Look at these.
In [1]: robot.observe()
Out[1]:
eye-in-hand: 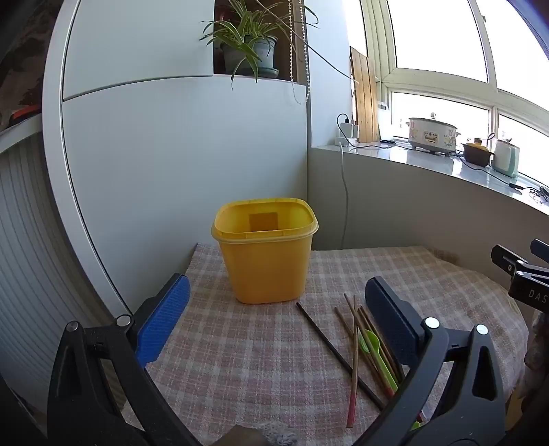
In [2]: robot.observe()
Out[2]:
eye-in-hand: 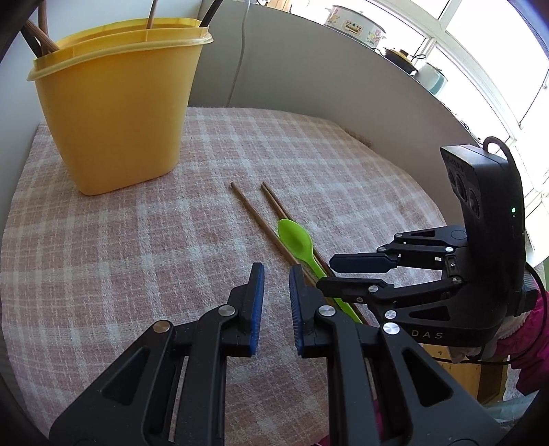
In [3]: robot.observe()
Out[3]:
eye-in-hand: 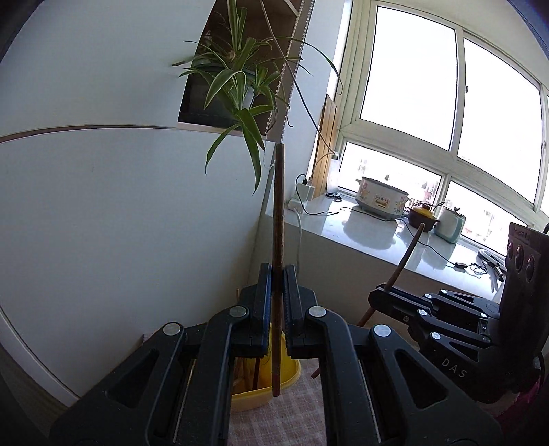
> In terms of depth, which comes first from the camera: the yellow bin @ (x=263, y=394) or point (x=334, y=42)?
The yellow bin @ (x=263, y=394), I think.
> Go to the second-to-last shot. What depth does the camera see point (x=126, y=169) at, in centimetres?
Depth: 14.7 cm.
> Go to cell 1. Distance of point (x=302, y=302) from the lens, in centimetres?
It's 31.7 cm away.
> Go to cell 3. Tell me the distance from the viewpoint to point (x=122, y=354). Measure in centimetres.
Approximately 25.2 cm.
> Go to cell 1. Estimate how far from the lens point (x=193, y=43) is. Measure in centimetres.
29.6 cm, roughly.
